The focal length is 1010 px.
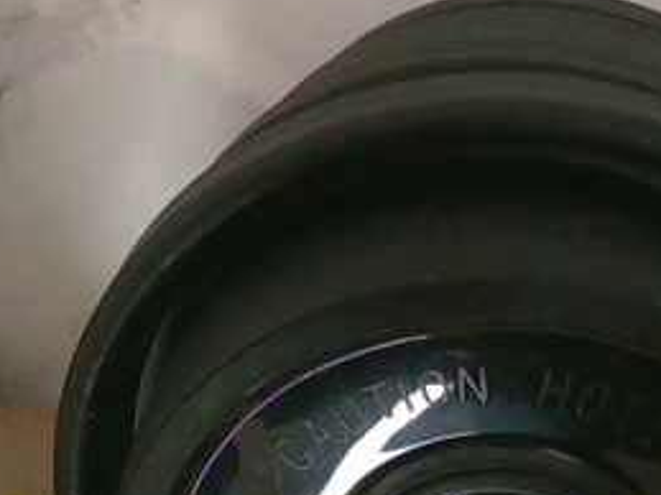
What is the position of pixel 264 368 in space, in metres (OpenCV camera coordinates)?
(-0.005, 0.009, 0.083)

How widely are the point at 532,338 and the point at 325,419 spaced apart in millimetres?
19

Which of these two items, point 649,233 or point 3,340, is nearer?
point 649,233

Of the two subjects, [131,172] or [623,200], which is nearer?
[623,200]

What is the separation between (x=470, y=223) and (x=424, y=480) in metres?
0.022

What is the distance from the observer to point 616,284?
0.075 m

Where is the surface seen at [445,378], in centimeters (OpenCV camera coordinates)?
(0.9, 1.0, 8.1)

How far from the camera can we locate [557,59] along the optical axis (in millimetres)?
95

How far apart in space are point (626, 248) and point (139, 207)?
0.324ft

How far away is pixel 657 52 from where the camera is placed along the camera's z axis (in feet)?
0.354

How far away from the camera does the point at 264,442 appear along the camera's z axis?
0.287 feet

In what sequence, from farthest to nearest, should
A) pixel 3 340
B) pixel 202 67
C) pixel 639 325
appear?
pixel 3 340 → pixel 202 67 → pixel 639 325

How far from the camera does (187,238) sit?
0.093 meters

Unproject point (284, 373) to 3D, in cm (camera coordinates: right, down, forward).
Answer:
(-0.3, 1.0, 8.2)

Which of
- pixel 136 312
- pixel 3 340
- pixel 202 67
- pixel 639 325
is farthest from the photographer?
pixel 3 340

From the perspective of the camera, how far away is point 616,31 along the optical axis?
0.370 ft

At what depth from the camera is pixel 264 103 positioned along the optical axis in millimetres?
147

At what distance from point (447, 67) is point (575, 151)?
1.8 centimetres

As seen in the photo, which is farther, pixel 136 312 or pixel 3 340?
pixel 3 340

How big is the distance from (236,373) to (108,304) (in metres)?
0.020

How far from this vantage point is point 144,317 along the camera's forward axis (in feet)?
0.319

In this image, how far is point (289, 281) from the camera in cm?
8.5
